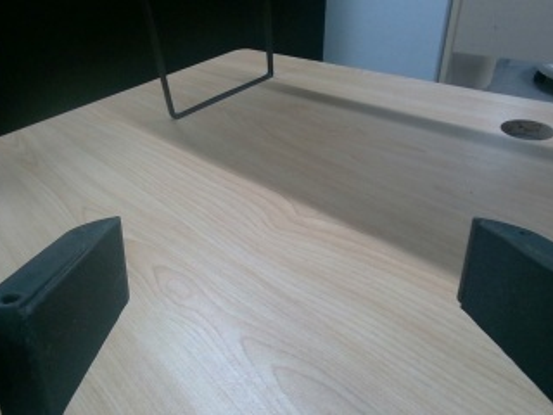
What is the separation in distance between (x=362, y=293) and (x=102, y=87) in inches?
39.61

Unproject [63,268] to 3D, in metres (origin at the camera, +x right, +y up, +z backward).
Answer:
(-0.040, -0.011, -0.068)

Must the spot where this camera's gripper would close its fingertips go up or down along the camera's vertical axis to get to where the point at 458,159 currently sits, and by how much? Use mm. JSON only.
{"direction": "up", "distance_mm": 61}

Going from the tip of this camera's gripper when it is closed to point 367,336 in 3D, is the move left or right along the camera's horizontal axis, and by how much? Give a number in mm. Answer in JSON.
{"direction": "right", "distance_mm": 59}

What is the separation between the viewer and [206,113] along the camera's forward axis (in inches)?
24.61

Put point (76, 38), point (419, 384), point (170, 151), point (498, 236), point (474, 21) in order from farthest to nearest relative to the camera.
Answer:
point (474, 21) → point (76, 38) → point (170, 151) → point (419, 384) → point (498, 236)

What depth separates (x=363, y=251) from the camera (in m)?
0.332

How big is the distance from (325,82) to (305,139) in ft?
0.748

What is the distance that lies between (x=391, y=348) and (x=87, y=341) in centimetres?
22.2

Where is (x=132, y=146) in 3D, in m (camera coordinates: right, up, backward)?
(-0.217, 0.092, -0.554)

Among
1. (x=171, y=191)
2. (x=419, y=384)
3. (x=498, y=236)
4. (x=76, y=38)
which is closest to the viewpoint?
(x=498, y=236)

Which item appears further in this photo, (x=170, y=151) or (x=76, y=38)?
(x=76, y=38)

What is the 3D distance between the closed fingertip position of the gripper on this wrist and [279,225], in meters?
0.259

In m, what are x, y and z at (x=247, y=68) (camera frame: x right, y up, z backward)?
(-0.063, 0.302, -0.813)

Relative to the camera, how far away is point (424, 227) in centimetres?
35.0

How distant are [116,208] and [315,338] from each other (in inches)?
10.90

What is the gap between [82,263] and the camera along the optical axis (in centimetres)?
7.3

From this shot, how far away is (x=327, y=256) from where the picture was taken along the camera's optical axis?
0.331 meters

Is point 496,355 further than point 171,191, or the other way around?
point 171,191

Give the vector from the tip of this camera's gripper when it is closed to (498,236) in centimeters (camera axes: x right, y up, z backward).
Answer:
(4.6, 0.0, 2.7)

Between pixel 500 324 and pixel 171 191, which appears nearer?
pixel 500 324

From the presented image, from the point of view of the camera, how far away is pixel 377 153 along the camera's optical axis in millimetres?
469

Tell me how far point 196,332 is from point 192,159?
27.9cm

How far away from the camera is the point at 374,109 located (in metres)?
0.574

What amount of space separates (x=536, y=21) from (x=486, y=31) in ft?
0.561

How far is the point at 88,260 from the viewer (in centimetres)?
7.5

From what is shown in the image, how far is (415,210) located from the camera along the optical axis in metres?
0.372
